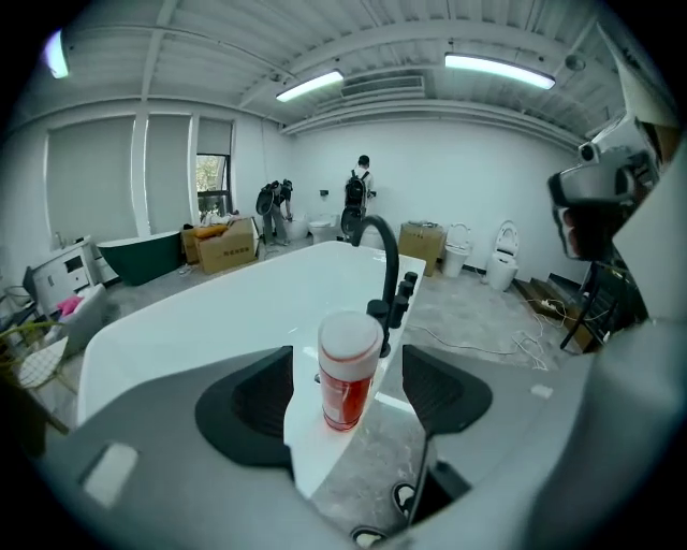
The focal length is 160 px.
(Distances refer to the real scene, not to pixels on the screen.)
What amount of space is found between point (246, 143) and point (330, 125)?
1.686m

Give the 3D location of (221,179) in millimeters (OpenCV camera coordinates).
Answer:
(-2431, -1834, 2452)

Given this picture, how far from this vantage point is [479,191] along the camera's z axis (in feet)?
6.462

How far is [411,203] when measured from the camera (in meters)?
2.557

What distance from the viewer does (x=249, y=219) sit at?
1920 mm

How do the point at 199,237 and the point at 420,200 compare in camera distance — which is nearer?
the point at 199,237

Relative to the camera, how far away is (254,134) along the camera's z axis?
7.866 ft

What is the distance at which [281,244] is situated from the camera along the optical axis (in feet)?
9.716

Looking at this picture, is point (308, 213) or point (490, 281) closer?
point (490, 281)

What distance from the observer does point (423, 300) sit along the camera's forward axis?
1.593 meters

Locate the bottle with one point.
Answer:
(347, 371)

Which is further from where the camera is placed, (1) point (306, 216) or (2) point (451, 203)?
(1) point (306, 216)

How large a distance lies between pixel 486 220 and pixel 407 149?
175.7 centimetres

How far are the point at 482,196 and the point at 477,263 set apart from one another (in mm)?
1109

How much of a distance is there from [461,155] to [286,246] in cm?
340.5

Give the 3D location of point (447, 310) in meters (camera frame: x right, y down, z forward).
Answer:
(1.013, 0.376, 1.458)

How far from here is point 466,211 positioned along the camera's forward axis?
216.7 cm

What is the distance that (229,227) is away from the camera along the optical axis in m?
1.746
